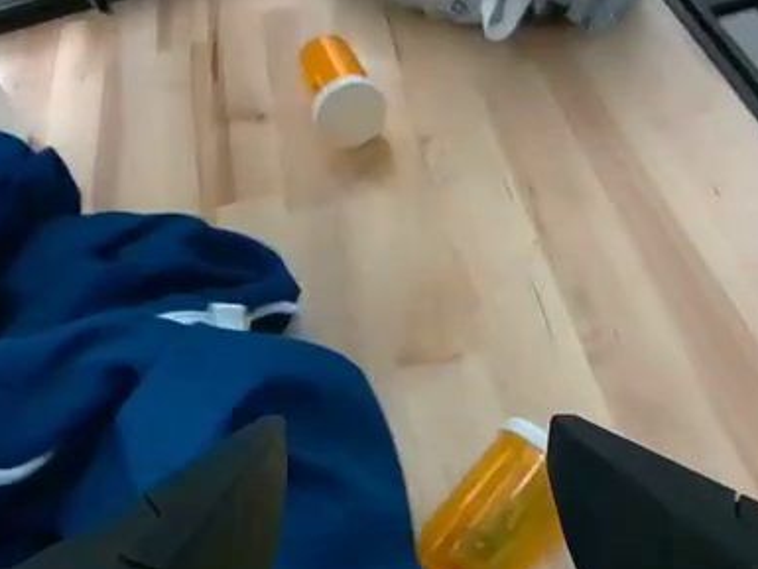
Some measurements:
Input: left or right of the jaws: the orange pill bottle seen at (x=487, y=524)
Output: right
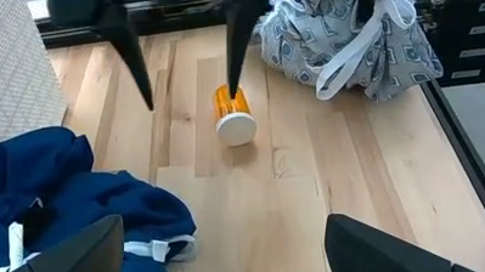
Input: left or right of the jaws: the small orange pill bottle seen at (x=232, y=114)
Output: right
